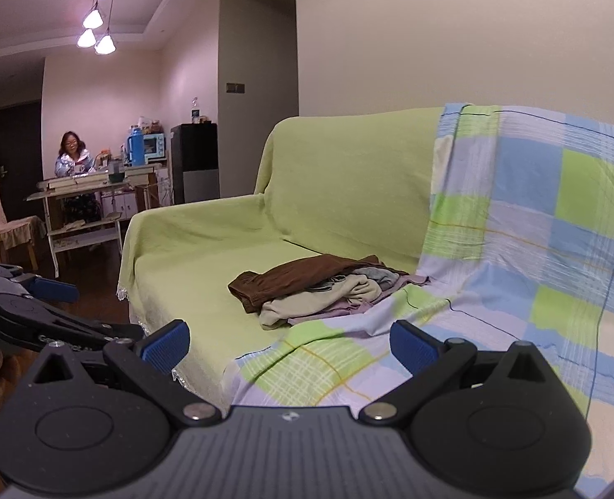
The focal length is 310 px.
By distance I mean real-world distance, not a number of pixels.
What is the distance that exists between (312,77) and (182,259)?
110.9 centimetres

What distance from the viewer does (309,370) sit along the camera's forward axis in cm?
35.8

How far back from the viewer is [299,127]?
3.680ft

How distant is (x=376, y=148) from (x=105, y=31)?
3.657 metres

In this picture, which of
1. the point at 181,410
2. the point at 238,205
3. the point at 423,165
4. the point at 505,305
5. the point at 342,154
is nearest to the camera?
the point at 181,410

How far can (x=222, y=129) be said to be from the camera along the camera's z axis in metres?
2.249

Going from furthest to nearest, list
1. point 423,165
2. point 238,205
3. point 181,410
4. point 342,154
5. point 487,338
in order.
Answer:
point 238,205 → point 342,154 → point 423,165 → point 487,338 → point 181,410

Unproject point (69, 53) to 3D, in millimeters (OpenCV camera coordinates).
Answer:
(-2923, -2493, 2387)

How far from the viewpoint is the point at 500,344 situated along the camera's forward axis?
1.365 ft

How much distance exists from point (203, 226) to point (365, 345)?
0.881 m

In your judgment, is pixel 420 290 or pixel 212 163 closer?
pixel 420 290

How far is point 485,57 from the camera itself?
75.5 centimetres

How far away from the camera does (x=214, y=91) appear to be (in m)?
2.144

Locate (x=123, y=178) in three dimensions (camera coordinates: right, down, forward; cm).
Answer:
(-132.6, -52.1, 191.4)

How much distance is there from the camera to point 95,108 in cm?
283.9

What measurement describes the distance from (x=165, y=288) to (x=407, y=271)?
0.647 meters

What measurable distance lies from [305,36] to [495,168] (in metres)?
1.294

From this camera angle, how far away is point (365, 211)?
90.3cm

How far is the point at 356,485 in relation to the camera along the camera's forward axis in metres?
0.038

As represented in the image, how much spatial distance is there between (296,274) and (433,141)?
498mm

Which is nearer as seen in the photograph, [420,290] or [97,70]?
[420,290]

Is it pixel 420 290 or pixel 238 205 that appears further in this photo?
pixel 238 205

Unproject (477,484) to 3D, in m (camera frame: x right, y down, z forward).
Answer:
(0.028, 0.038, 0.034)
